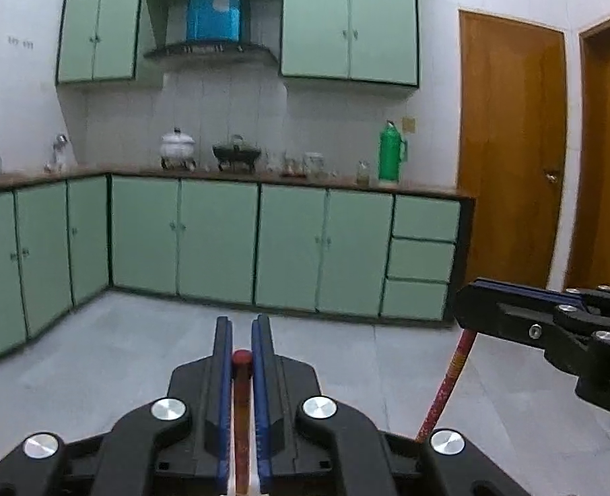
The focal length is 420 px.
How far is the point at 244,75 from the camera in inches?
100.14

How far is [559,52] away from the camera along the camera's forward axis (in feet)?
7.62

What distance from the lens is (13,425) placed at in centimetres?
105.4

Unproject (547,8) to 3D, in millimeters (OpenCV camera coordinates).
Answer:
(1857, -1658, 2252)

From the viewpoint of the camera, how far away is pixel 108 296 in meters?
2.34

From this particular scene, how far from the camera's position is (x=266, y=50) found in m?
2.11

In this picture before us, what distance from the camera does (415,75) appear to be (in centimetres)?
207.6

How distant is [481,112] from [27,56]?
2.96m

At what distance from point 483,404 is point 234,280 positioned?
4.892 ft

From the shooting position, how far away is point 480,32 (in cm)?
235.8

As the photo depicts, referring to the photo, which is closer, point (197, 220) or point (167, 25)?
point (197, 220)

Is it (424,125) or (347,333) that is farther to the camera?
(424,125)

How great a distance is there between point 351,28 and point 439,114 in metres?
0.85

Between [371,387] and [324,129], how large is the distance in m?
1.63

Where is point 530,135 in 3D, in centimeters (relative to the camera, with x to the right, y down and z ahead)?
(160.8, -74.0, 249.7)

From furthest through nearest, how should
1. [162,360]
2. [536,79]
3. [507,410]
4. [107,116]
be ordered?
1. [107,116]
2. [536,79]
3. [162,360]
4. [507,410]

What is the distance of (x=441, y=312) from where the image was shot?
226.6 cm
